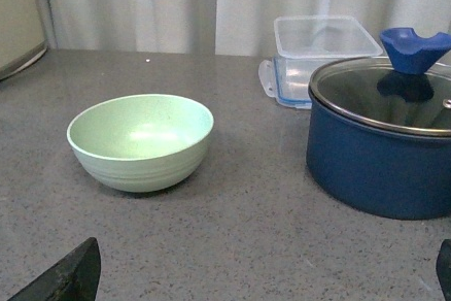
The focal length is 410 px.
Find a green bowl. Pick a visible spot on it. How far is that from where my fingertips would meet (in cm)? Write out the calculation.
Where the fingertips would meet: at (259, 249), depth: about 10.0 cm
Green bowl: at (140, 142), depth: about 42.6 cm
Ahead = object depth - fingertip depth = 42.6 - 10.0 = 32.6 cm
Right of the fingertips: about -9.8 cm
Down from the fingertips: about -3.8 cm
Total distance = sqrt(ahead^2 + right^2 + down^2) = sqrt(32.6^2 + (-9.8)^2 + (-3.8)^2) = 34.3 cm
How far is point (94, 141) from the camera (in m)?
0.392
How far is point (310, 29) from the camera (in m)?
0.693
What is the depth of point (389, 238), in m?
0.321
